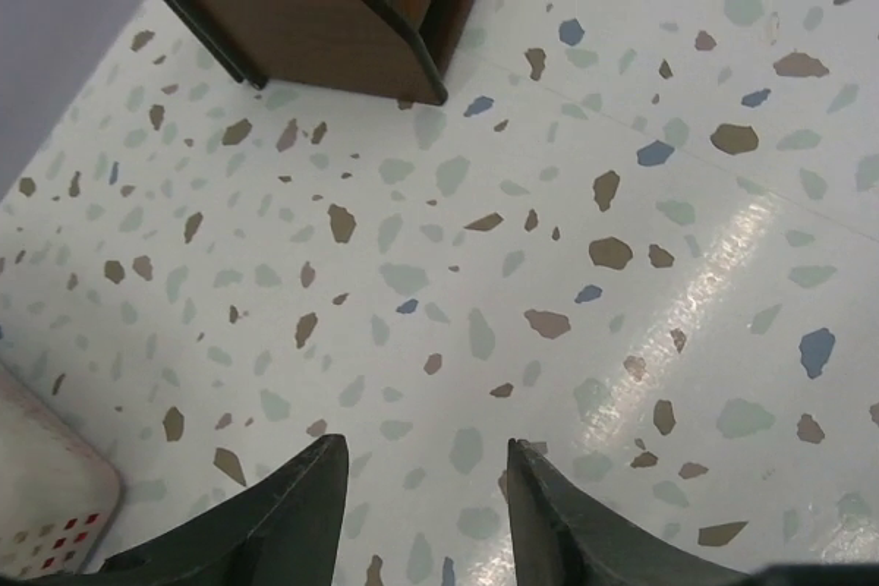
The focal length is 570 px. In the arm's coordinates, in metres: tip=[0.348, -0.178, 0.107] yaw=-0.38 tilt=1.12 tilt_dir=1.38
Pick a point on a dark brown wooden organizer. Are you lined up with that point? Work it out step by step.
Dark brown wooden organizer: pixel (378, 47)
Spot straight below the gripper: (519, 468)
Error right in the picture ≈ -0.051 m
Error up in the picture ≈ 0.191 m
Picture right, in the arm's axes = (cos(yaw), sin(yaw)) = (cos(-0.38), sin(-0.38)) = (0.929, -0.371)
Picture up, in the arm's axes = (-sin(yaw), cos(yaw)) = (0.371, 0.929)
Move = error right × picture right + error up × picture up = -0.051 × (0.929, -0.371) + 0.191 × (0.371, 0.929) = (0.023, 0.196) m
Goal = tip + move = (0.348, -0.178) + (0.023, 0.196) = (0.371, 0.018) m
Distance to move = √(0.023² + 0.196²) = 0.197 m
Lined up (within 0.02 m)? 0.197 ≥ 0.02, so no
